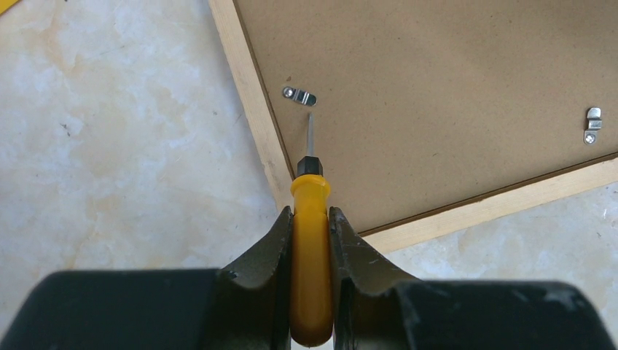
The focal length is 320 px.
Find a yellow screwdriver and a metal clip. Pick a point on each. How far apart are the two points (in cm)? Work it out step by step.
Yellow screwdriver: at (310, 190), depth ≈ 14.3 cm
Metal clip: at (299, 95), depth ≈ 20.2 cm
Offset across the image ≈ 5.8 cm
Depth offset = 20.2 − 14.3 = 5.9 cm
Straight-line distance = √(offset across the image² + depth offset²) = √(5.8² + 5.9²) = 8.3 cm
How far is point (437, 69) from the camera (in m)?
0.20
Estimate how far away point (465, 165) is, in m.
0.20
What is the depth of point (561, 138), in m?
0.20
